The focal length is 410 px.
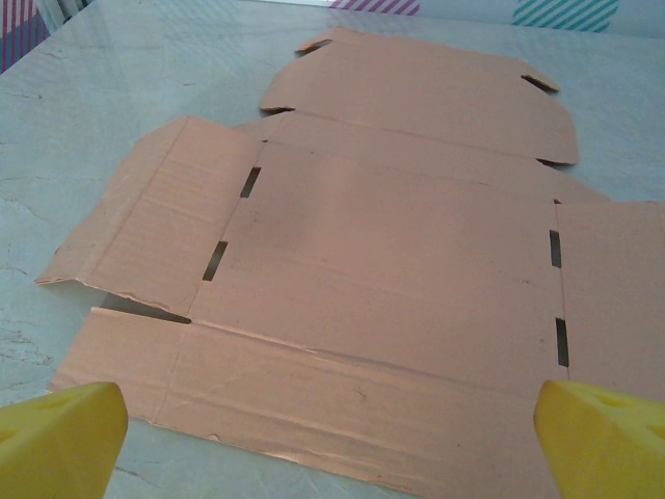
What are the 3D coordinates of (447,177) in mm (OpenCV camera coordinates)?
(61, -37, 206)

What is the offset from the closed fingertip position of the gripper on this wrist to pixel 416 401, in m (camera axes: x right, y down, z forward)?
(0.031, 0.019, 0.053)

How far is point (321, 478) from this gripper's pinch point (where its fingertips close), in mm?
58

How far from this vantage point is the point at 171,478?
0.437 ft

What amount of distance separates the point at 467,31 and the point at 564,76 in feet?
0.315

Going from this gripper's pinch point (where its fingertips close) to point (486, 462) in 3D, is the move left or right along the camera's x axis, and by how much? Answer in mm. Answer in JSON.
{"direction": "right", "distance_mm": 53}

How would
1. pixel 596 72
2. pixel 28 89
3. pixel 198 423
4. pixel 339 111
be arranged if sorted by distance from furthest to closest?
pixel 596 72 → pixel 28 89 → pixel 339 111 → pixel 198 423

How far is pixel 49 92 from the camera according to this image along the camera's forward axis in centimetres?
27.5

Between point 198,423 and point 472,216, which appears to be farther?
point 472,216

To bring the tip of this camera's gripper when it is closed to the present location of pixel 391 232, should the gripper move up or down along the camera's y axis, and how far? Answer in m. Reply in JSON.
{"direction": "up", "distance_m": 0.043}

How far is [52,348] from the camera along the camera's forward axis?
0.523 feet

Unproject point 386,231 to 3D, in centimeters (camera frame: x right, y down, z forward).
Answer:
(2.7, -0.9, 18.3)

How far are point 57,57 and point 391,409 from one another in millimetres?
343

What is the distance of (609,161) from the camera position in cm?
25.1

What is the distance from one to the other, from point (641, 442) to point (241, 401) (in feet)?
0.380

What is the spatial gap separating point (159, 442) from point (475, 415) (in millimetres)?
111

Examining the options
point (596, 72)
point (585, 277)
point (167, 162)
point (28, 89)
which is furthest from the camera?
point (596, 72)

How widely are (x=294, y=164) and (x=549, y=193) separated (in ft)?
0.422

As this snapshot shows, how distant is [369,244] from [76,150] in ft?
0.606

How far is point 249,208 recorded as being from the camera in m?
0.186

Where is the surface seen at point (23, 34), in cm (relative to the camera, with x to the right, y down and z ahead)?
(-27.4, -19.5, 36.6)

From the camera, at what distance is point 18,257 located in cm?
18.7

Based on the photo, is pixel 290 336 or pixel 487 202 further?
pixel 487 202

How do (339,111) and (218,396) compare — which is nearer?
(218,396)

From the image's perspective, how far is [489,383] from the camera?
0.150 metres

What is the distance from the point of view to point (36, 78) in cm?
28.6

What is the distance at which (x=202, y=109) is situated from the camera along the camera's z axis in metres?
0.269
